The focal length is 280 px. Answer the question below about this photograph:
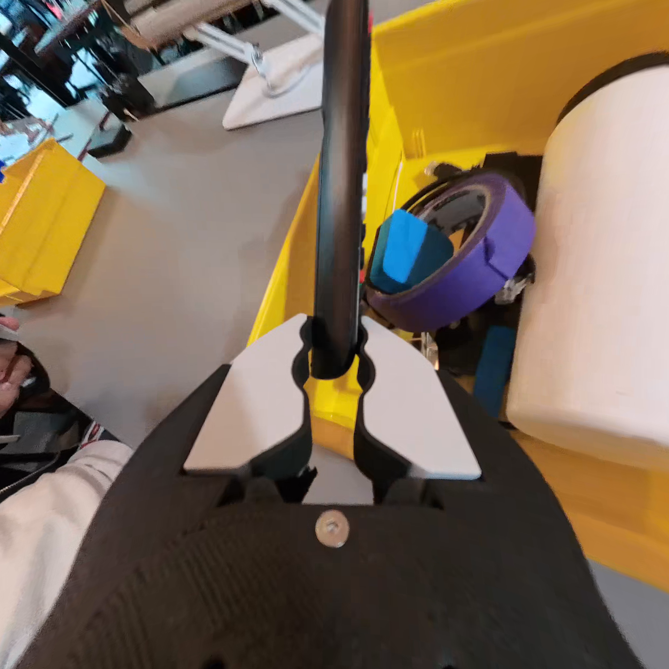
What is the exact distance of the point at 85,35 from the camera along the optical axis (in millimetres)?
2055

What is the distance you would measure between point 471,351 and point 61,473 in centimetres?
47.7

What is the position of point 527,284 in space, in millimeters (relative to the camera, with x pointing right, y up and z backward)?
(100, 26, -145)

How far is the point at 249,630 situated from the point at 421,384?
69 mm

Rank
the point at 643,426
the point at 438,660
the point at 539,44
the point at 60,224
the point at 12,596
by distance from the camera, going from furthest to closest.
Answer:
the point at 60,224, the point at 12,596, the point at 539,44, the point at 643,426, the point at 438,660

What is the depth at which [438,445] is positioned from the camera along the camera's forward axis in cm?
7.0

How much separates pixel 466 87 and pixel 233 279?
0.929ft

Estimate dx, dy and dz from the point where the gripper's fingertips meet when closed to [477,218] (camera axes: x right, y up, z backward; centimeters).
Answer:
(8.8, 6.4, -2.7)

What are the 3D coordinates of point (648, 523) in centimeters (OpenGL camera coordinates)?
(15.8, -9.5, -14.1)

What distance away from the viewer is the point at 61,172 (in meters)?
0.529

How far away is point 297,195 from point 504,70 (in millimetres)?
219

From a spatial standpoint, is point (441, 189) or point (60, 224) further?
point (60, 224)

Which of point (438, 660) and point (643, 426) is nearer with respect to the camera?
point (438, 660)

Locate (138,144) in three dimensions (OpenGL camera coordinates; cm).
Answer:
(-42.8, 41.5, -61.3)

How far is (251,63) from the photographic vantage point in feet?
1.489

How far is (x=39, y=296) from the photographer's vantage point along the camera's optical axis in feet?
1.723

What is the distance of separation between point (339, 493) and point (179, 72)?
924 mm

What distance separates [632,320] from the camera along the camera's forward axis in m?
0.101

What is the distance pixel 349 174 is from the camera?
11.6 centimetres

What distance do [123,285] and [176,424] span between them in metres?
0.478

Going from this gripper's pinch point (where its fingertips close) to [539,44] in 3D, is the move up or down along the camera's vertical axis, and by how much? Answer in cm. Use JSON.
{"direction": "up", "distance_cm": 18.2}

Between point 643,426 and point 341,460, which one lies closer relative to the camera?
point 643,426

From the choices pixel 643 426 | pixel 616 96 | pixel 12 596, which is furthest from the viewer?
pixel 12 596

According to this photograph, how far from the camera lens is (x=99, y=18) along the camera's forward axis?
185.4cm

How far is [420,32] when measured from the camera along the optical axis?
0.195m

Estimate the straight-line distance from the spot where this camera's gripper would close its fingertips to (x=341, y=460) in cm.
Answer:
12.6

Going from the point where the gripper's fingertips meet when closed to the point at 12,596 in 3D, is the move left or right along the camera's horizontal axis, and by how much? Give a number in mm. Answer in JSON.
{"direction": "left", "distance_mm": 272}
